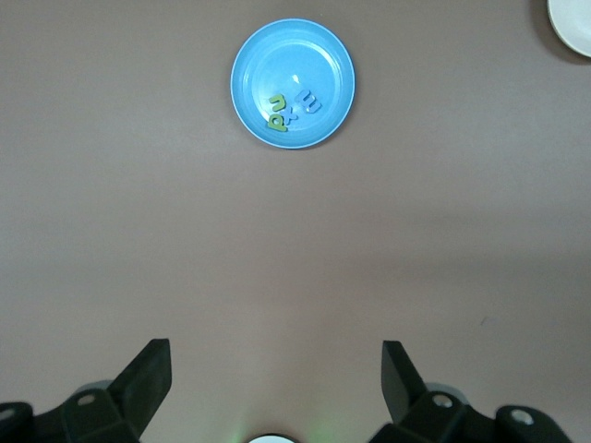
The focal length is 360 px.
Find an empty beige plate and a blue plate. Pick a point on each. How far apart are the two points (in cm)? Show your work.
Empty beige plate: pixel (572, 23), depth: about 54.0 cm
Blue plate: pixel (319, 55), depth: about 57.3 cm
Difference across the image: about 38.2 cm
Depth difference = 57.3 - 54.0 = 3.3 cm
Straight-line distance = sqrt(difference across the image^2 + depth difference^2) = sqrt(38.2^2 + 3.3^2) = 38.3 cm
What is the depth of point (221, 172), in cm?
62.0
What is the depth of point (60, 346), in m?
0.694
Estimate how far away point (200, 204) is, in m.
0.632
